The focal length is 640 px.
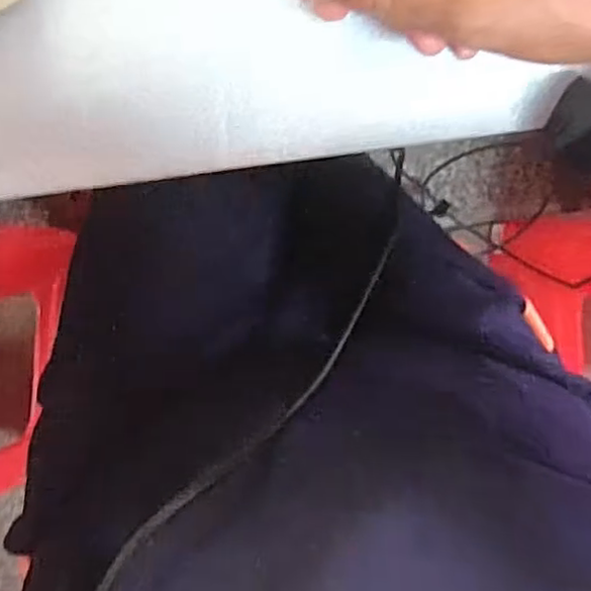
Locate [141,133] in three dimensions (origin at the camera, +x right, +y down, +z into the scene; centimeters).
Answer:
(-6.4, -6.7, 25.4)

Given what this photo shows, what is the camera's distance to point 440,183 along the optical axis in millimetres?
1027

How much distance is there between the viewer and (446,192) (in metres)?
1.029

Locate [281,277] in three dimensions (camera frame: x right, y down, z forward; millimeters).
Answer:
(-10, -13, 388)

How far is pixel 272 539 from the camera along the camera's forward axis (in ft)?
0.774

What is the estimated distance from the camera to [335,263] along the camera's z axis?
38.6 cm

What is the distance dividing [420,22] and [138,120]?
11.7 cm

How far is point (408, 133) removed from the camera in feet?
0.873

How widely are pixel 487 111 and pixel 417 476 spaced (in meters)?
0.148

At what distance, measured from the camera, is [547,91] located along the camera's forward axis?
10.35 inches

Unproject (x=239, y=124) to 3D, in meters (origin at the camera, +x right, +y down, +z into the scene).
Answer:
(-0.023, -0.071, 0.258)

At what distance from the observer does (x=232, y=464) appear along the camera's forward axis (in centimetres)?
27.5

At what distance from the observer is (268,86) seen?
257 mm

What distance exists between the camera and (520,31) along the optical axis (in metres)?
0.201
